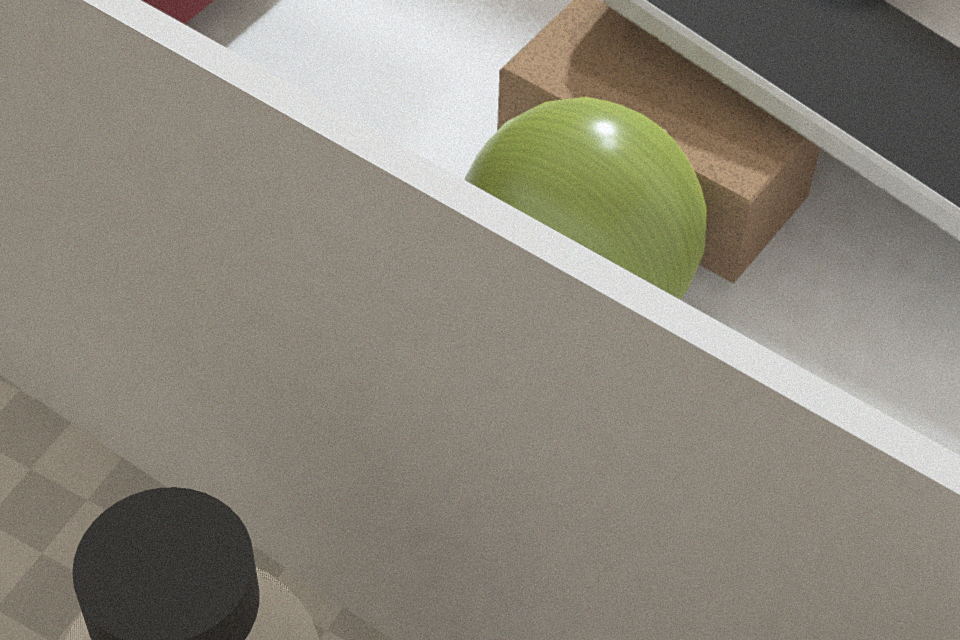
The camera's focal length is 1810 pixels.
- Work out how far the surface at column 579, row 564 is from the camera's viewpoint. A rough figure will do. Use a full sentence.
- From the lens, the surface at column 579, row 564 is about 353 millimetres away.
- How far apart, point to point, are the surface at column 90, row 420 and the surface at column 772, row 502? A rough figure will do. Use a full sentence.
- The real-world distance between the surface at column 90, row 420 and the surface at column 772, row 502 is approximately 224 millimetres.
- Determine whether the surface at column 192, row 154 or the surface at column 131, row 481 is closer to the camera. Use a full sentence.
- Comparing how far the surface at column 192, row 154 and the surface at column 131, row 481 are from the camera, the nearer is the surface at column 192, row 154.
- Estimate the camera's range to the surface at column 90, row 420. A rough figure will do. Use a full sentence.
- From the lens, the surface at column 90, row 420 is about 465 millimetres away.
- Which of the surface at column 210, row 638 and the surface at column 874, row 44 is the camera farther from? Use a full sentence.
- In terms of distance to the camera, between the surface at column 210, row 638 and the surface at column 874, row 44 the larger belongs to the surface at column 874, row 44.
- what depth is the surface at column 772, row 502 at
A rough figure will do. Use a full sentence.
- Along the camera's viewing axis, the surface at column 772, row 502 is 297 millimetres out.
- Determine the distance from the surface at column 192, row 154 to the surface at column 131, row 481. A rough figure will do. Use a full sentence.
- The distance separating the surface at column 192, row 154 and the surface at column 131, row 481 is roughly 149 millimetres.
